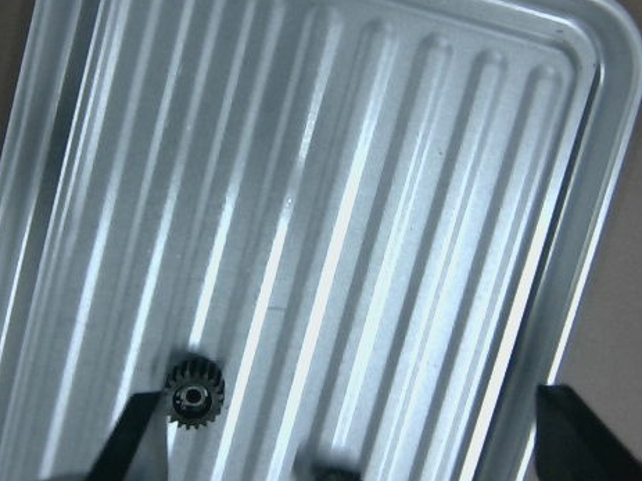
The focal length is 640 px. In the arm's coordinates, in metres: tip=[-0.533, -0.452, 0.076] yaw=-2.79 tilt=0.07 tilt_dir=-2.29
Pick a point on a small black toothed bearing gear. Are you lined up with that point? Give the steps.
Small black toothed bearing gear: at (196, 386)
Spot straight below the gripper: (322, 326)
Error right in the picture ≈ -0.045 m
Error up in the picture ≈ -0.018 m
Picture right, in the arm's axes = (cos(yaw), sin(yaw)) = (cos(-2.79), sin(-2.79)) = (-0.939, -0.344)
Picture up, in the arm's axes = (-sin(yaw), cos(yaw)) = (0.344, -0.939)
Move = error right · picture right + error up · picture up = -0.045 · (-0.939, -0.344) + (-0.018) · (0.344, -0.939) = (0.036, 0.032) m
New position = tip + move = (-0.533, -0.452) + (0.036, 0.032) = (-0.497, -0.420) m
Length of the move = √(0.036² + 0.032²) = 0.048 m
Lined up (within 0.02 m)? 0.048 ≥ 0.02, so no
